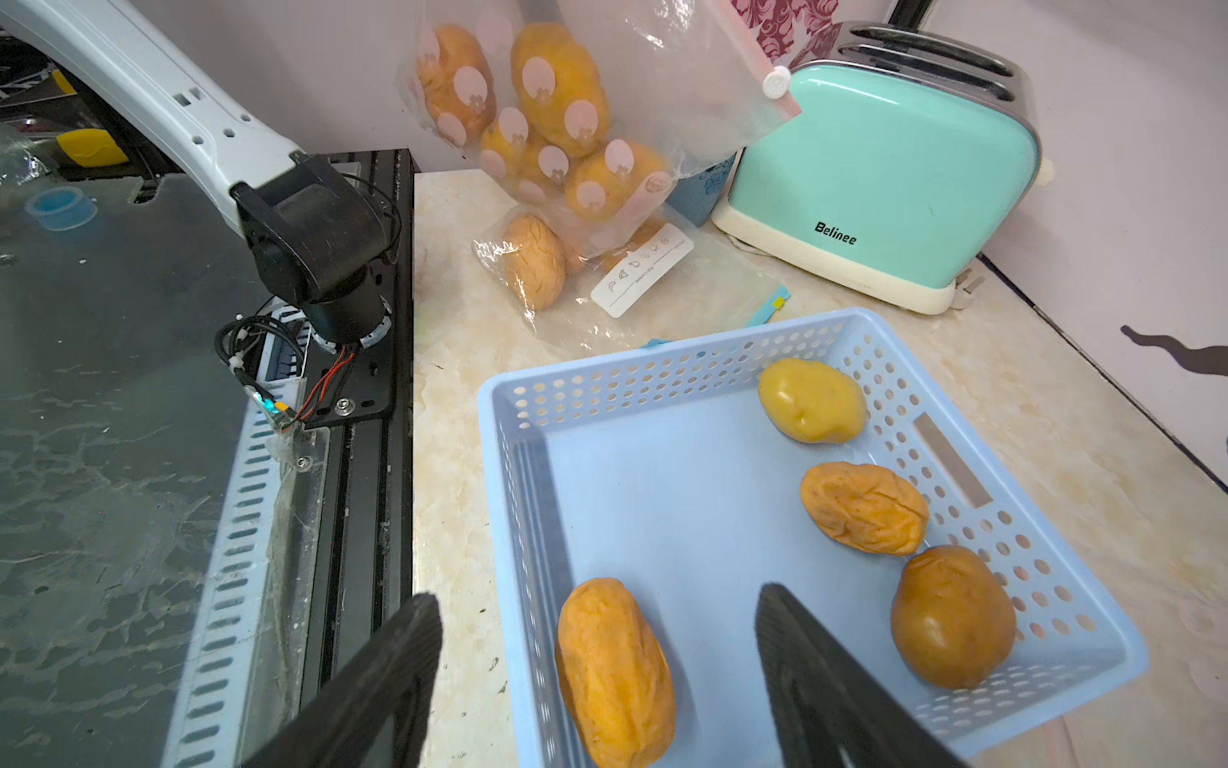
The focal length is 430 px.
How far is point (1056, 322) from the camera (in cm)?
51.5
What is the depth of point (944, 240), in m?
0.419
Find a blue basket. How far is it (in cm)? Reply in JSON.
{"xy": [639, 480], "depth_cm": 35.5}
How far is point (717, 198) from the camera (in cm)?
51.9
